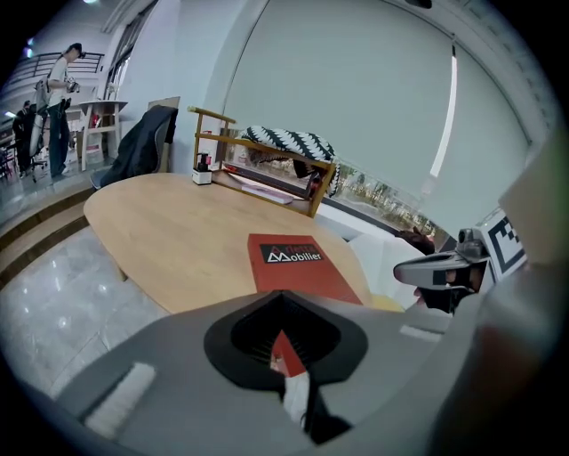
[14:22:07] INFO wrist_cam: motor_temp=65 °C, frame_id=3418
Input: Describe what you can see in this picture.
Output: A fisheye view shows a light wooden table with a red book-like item and a wooden rack on it, with a large pale blind behind and a person standing in the background at the left.
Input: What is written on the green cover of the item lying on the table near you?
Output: The cover is red, not green; it reads "Mobilier" in part.
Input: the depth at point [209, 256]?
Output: 23.7 cm
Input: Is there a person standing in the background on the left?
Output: Yes, someone in a light top and dark trousers is standing there.
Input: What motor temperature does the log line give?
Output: 65 °C
